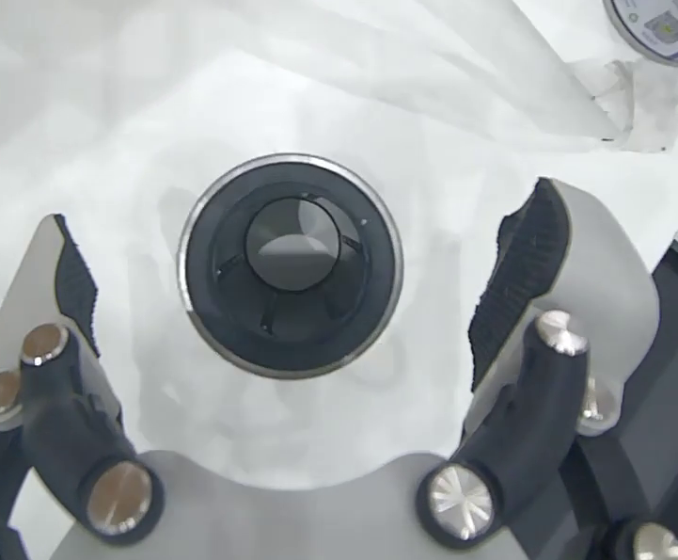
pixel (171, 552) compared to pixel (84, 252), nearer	Pixel (171, 552).
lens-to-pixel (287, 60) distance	0.162 meters.
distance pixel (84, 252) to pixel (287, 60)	0.108 meters.
